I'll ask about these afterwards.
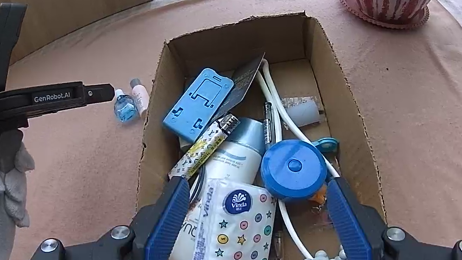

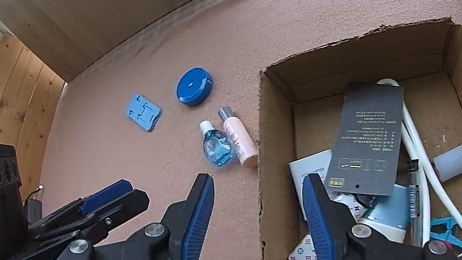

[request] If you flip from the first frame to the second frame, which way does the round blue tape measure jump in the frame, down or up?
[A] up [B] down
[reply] A
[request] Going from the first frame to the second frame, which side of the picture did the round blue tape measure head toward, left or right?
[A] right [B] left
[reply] B
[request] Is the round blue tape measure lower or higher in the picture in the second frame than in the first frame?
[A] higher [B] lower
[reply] A
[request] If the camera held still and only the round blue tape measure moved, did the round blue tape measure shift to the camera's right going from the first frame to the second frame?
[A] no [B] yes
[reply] A
